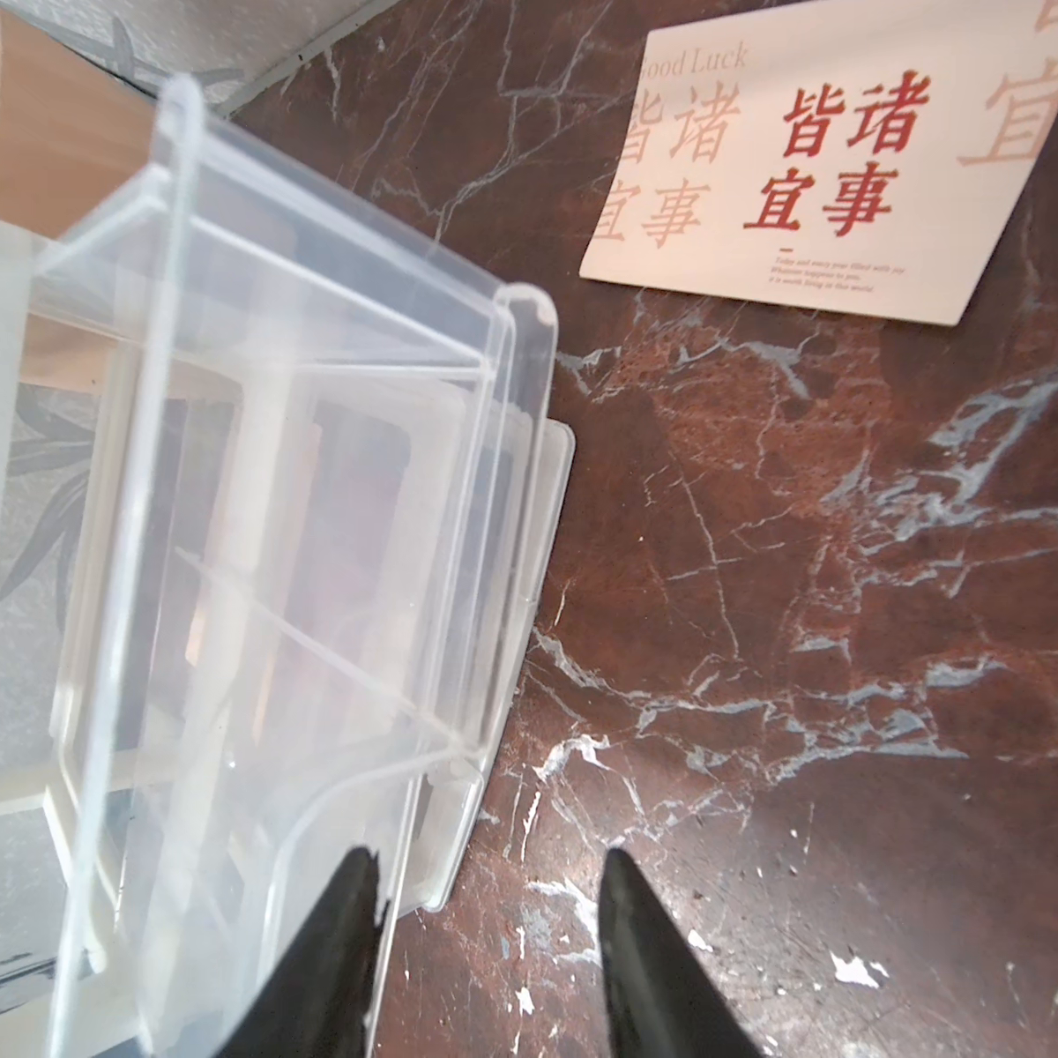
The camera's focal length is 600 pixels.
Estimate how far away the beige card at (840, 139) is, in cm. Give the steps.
Physical span ≈ 14.2 cm
Endpoints: (633, 114), (1032, 163)
Apparent span = √((1032 − 633)² + (163 − 114)²) = 402 px
Depth = focal length × physical span / apparent span = 600 × 14.2 / 402 = 21.2 cm
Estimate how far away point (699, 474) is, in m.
0.229
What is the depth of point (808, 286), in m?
0.203
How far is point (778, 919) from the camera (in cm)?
20.0
